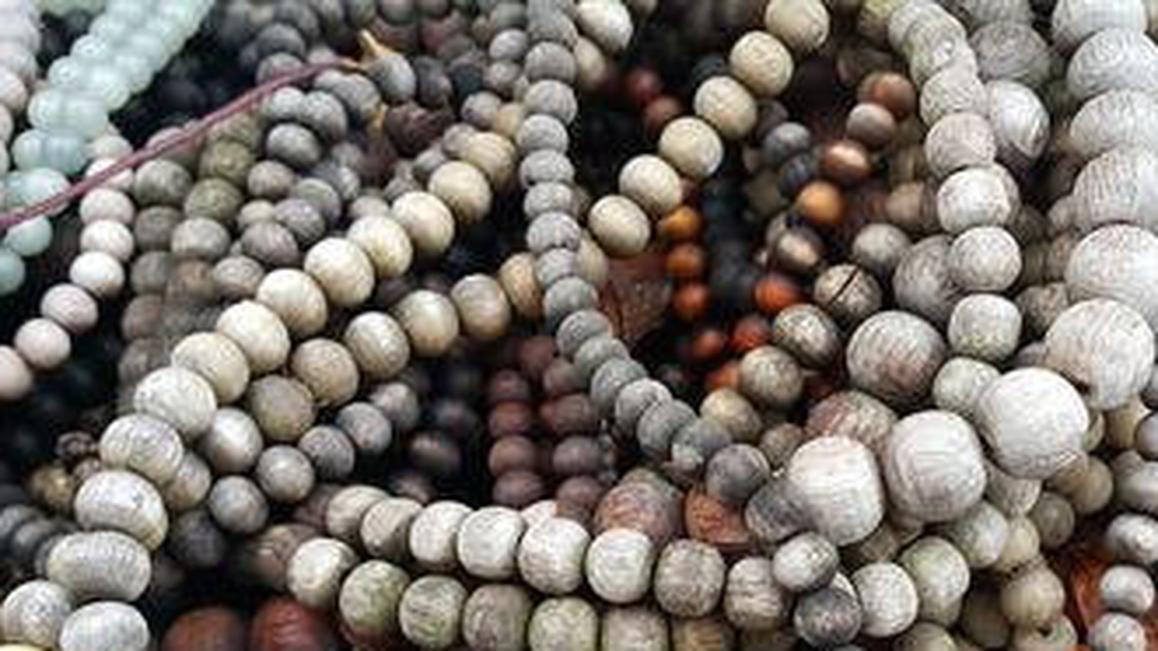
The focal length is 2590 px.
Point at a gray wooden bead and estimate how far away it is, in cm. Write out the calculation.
Pixel: (932, 467)
Opposite edges: (928, 411), (939, 519)
Size in pixels = √((939 - 928)² + (519 - 411)²) = 109 px
True size ≈ 1.5 cm
Distance from the camera = focal length × true size / size in pixels = 2590 × 1.5 / 109 = 35.6 cm
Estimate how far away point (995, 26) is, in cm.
42.2
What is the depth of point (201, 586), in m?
0.402
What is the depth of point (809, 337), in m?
0.389
